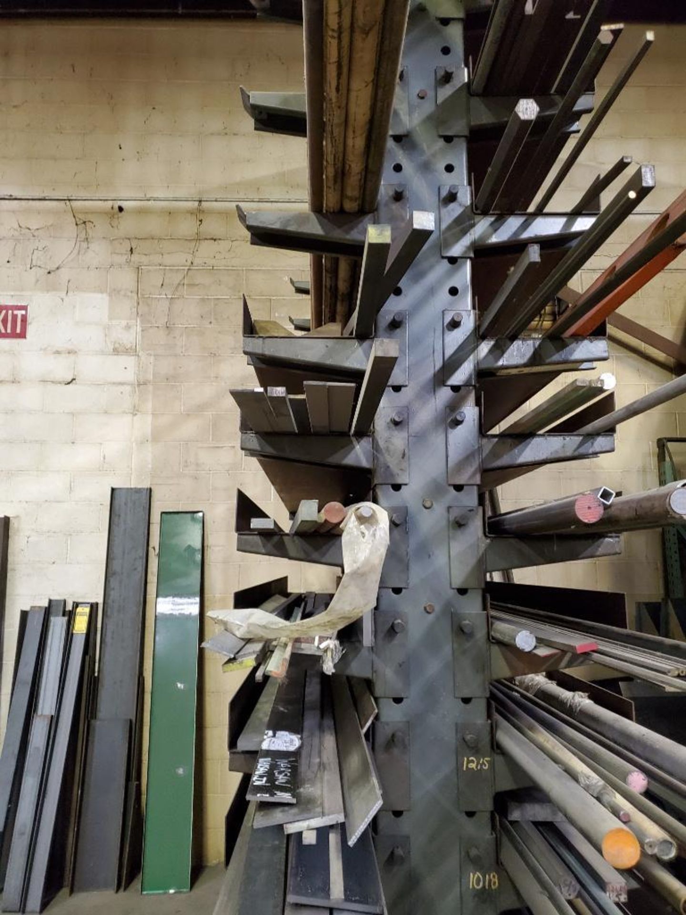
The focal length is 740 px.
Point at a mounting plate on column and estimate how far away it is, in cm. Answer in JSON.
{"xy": [475, 766], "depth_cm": 209.5}
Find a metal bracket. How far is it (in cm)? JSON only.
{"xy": [470, 653], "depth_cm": 213.3}
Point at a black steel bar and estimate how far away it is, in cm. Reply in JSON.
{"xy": [560, 118], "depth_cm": 192.9}
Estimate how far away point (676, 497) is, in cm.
147.8
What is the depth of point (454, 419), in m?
2.228
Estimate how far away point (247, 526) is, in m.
2.235
